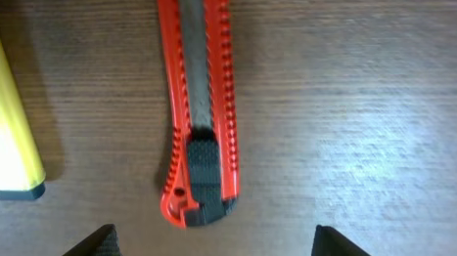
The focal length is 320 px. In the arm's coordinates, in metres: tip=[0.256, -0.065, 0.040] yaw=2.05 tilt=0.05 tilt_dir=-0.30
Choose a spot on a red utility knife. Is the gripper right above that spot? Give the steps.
Red utility knife: pixel (200, 87)
Going straight down, the gripper lands at: (221, 163)
Gap right in the image ≈ -0.008 m
Gap up in the image ≈ 0.032 m
Image right, in the arm's axes = (cos(yaw), sin(yaw)) = (cos(2.05), sin(2.05)) = (-0.461, 0.887)
Image up, in the arm's axes = (-sin(yaw), cos(yaw)) = (-0.887, -0.461)
Move = gap right × image right + gap up × image up = -0.008 × (-0.461, 0.887) + 0.032 × (-0.887, -0.461) = (-0.025, -0.022) m
Goal = tip + move = (0.256, -0.065) + (-0.025, -0.022) = (0.231, -0.087) m
Distance to move = √((-0.025)² + (-0.022)²) = 0.033 m
Lined up (within 0.02 m)? 0.033 ≥ 0.02, so no
